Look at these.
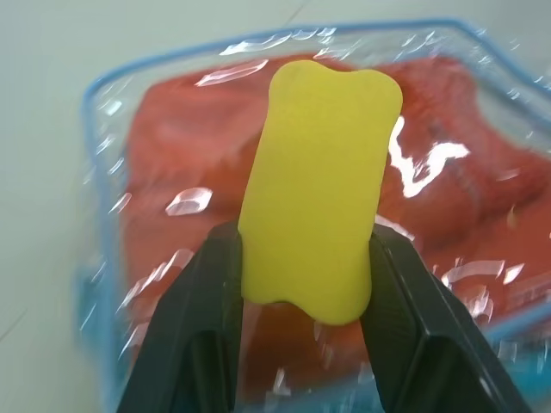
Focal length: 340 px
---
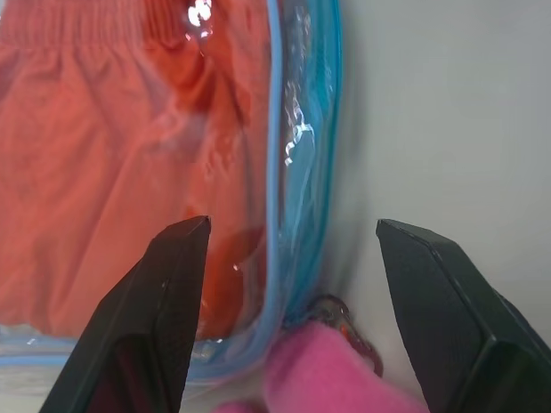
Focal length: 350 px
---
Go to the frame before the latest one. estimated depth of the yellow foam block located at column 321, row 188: 8.7 cm
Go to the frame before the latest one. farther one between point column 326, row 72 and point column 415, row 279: point column 326, row 72
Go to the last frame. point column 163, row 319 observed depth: 6.3 cm
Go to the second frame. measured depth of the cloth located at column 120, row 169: 14.0 cm
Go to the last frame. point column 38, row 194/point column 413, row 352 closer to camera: point column 413, row 352
